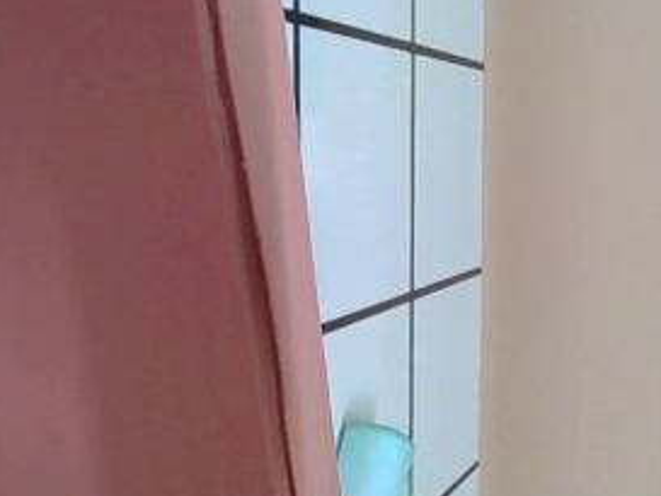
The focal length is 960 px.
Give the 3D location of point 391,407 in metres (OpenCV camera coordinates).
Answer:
(0.024, 0.063, 0.378)

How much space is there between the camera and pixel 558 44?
1.616ft

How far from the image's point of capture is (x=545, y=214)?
1.642 ft

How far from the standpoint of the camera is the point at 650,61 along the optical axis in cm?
47.8

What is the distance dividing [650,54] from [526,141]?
72mm

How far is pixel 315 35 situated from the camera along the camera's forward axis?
307 millimetres

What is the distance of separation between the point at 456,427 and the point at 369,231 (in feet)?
0.47

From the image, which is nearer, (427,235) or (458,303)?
(427,235)

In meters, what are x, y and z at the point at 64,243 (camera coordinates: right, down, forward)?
(-0.032, -0.001, 0.114)

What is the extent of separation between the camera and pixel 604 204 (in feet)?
1.61

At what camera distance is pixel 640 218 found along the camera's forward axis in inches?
19.10

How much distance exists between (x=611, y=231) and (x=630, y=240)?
1.1 cm

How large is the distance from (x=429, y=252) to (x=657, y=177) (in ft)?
0.47

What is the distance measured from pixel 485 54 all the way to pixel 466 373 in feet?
0.52

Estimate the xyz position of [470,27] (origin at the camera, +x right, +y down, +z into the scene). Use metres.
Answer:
(0.066, -0.103, 0.453)

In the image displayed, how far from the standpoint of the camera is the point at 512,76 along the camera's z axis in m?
0.49

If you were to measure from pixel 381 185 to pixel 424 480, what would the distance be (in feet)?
0.45

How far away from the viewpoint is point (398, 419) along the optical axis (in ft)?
1.27

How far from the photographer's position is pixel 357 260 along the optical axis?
34.3 cm
